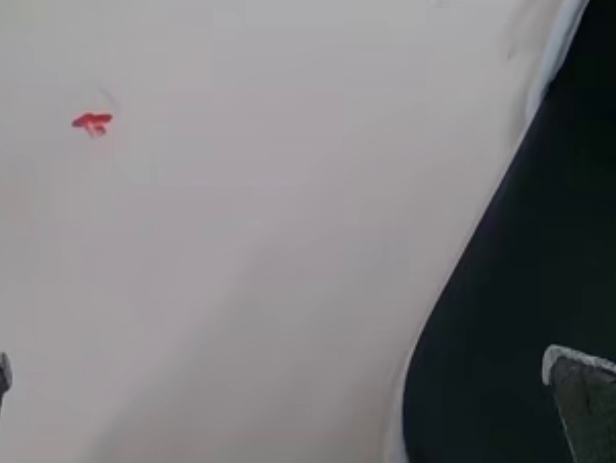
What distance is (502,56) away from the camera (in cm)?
23.8

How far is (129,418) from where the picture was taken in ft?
0.561

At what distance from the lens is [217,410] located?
0.556ft

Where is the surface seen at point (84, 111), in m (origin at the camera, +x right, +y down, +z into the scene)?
(-0.071, -0.038, 0.254)

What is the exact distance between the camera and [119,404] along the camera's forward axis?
17.4 centimetres

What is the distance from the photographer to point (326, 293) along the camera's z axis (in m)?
0.187

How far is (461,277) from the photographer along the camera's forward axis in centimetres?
16.8

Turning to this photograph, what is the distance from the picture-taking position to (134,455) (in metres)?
0.164

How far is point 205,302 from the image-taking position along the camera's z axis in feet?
0.630

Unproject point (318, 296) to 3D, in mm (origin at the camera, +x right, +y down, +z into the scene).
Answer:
(2, 15, 187)

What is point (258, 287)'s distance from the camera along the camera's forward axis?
7.57 inches

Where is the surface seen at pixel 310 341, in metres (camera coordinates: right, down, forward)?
(0.000, 0.025, 0.178)
